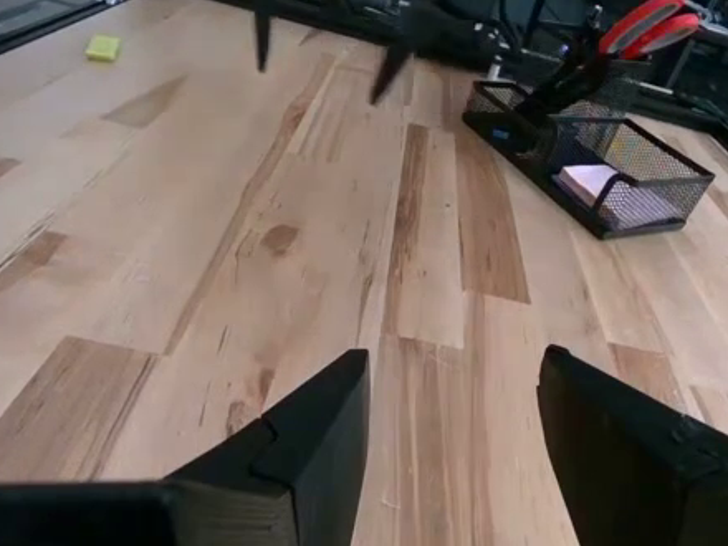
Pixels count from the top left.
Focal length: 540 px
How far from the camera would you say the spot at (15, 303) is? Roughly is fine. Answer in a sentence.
It's about 0.25 m away.
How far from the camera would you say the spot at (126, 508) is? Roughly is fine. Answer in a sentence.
It's about 0.04 m away.
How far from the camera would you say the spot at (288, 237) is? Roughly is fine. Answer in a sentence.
It's about 0.32 m away.
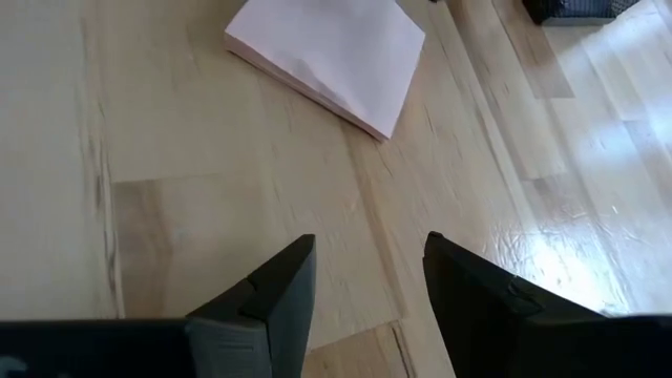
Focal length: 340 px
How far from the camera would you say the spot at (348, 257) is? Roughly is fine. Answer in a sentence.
It's about 0.13 m away.
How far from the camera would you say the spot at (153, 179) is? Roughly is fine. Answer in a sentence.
It's about 0.11 m away.
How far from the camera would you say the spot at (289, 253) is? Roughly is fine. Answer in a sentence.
It's about 0.09 m away.
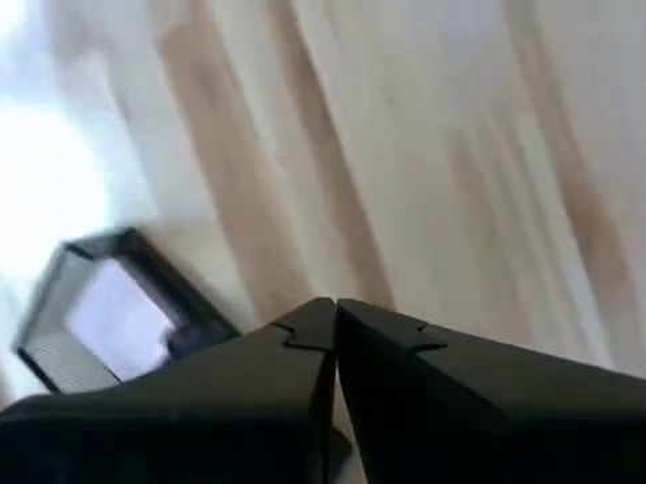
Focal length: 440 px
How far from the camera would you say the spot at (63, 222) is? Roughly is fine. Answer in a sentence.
It's about 0.31 m away.
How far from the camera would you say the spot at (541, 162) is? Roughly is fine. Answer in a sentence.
It's about 0.20 m away.
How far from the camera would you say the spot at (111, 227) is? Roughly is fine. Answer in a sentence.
It's about 0.30 m away.
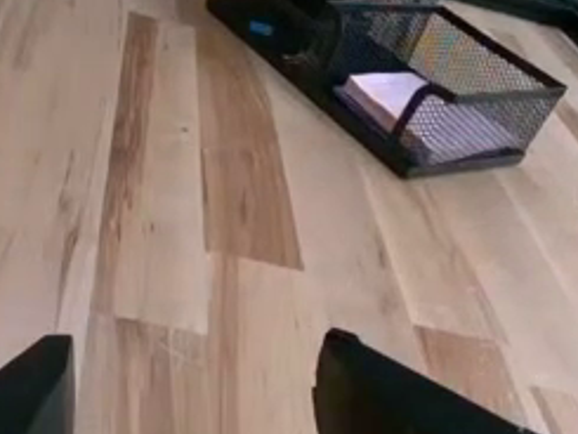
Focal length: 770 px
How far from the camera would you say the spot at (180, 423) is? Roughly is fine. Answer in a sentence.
It's about 0.24 m away.
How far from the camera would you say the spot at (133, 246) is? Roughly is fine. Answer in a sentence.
It's about 0.30 m away.
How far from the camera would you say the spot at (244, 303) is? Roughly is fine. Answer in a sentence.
It's about 0.30 m away.
